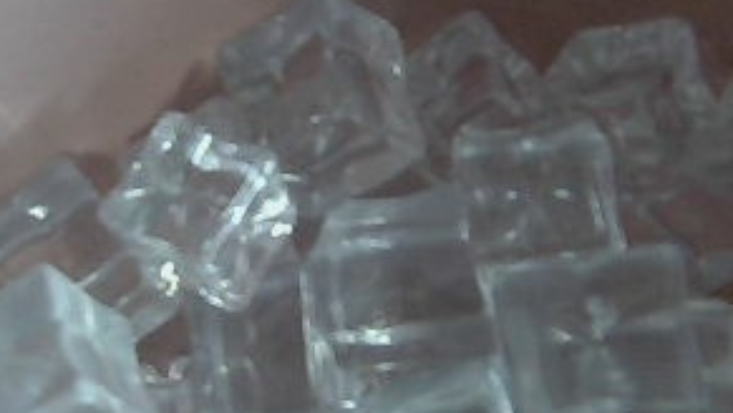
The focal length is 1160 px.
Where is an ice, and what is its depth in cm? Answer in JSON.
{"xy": [200, 207], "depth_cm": 15.6}
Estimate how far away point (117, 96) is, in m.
0.171
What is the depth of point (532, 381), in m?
0.154
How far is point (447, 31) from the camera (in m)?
0.172
